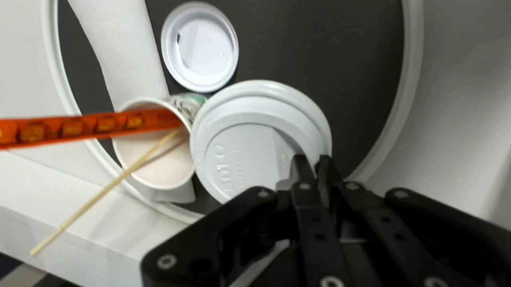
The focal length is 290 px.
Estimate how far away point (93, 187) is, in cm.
46.6
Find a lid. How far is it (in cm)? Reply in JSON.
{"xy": [199, 39], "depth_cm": 33.4}
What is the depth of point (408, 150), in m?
0.34
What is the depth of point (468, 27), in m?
0.28
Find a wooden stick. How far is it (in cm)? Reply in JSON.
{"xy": [167, 138], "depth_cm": 32.3}
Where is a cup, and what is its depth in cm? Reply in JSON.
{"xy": [160, 179], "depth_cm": 29.5}
